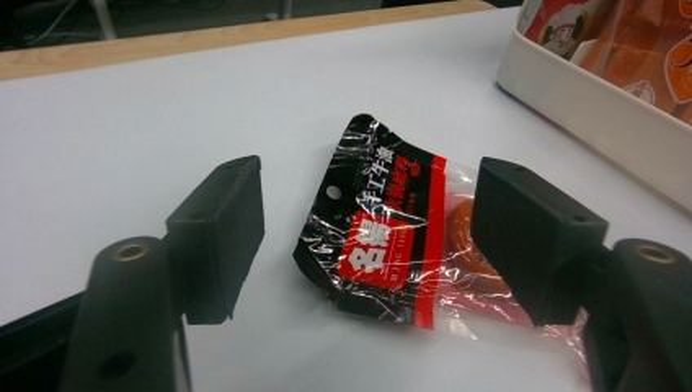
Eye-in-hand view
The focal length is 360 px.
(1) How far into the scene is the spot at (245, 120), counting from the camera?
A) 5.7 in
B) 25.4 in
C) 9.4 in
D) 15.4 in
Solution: C) 9.4 in
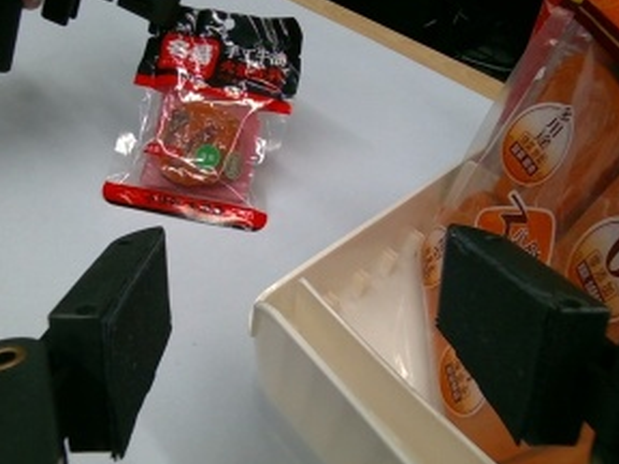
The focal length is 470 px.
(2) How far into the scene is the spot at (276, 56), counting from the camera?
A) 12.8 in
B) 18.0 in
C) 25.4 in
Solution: A) 12.8 in
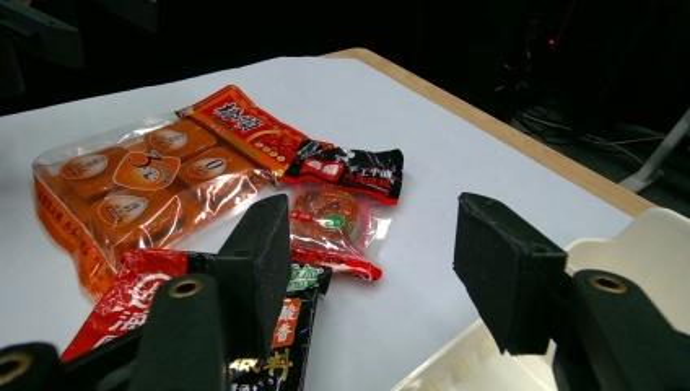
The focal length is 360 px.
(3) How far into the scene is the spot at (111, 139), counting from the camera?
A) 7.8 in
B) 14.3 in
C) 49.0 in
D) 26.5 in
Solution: B) 14.3 in
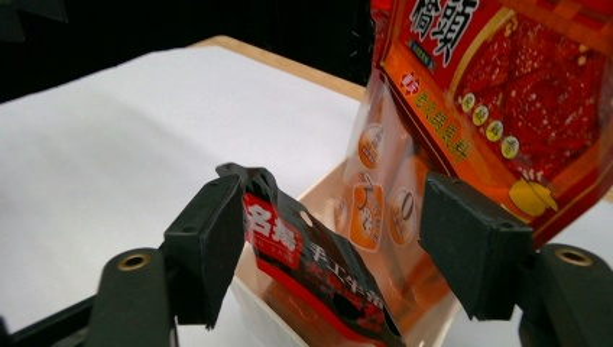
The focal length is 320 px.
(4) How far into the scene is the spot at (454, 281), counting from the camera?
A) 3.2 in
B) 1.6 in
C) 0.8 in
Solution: A) 3.2 in
